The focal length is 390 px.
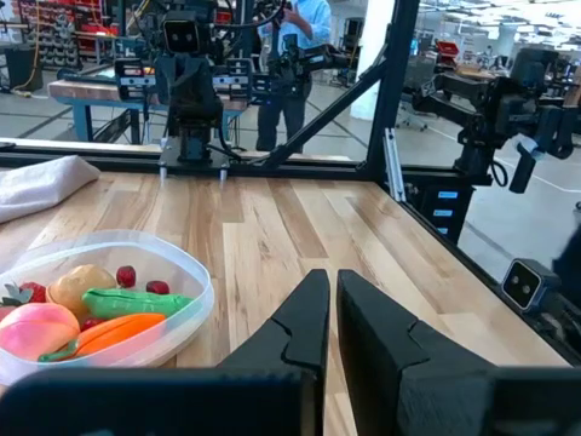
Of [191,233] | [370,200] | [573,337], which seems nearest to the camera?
[573,337]

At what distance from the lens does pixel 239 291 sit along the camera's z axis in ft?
1.357

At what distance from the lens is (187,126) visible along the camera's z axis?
70.9cm

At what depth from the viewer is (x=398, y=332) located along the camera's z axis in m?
0.069

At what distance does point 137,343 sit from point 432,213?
72.2 cm

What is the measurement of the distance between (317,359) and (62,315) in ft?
0.978

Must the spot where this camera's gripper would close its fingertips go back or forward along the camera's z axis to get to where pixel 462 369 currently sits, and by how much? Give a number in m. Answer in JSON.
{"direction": "back", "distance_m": 0.053}

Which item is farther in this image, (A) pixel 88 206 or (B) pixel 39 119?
(B) pixel 39 119

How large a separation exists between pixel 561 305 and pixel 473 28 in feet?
13.981

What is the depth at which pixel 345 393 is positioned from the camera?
308 mm

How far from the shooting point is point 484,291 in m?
0.459

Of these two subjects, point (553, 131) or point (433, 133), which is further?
point (433, 133)

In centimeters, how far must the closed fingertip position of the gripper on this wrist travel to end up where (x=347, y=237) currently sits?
44.8

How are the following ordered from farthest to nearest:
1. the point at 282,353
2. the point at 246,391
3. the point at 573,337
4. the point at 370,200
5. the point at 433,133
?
1. the point at 433,133
2. the point at 370,200
3. the point at 573,337
4. the point at 282,353
5. the point at 246,391

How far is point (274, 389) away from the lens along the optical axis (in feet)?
0.115

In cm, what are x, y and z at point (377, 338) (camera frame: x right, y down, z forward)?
(1.5, 2.1, 6.9)

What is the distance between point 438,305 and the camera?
42.5 cm

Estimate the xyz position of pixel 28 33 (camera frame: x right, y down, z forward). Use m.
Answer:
(-2.906, -2.049, 4.420)

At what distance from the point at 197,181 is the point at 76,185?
0.189 meters

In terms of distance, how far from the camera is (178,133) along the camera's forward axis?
718mm

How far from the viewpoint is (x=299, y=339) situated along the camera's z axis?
66mm

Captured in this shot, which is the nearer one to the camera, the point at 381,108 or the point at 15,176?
the point at 15,176

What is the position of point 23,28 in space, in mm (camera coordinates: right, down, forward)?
(-2952, -2097, 4410)

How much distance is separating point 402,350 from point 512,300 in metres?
0.438

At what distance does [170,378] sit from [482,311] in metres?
0.458

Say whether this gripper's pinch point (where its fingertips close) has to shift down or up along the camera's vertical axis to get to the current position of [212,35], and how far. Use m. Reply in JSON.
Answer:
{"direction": "up", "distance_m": 0.288}

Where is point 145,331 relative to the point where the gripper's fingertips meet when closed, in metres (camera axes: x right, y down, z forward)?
(-0.119, 0.062, 0.178)
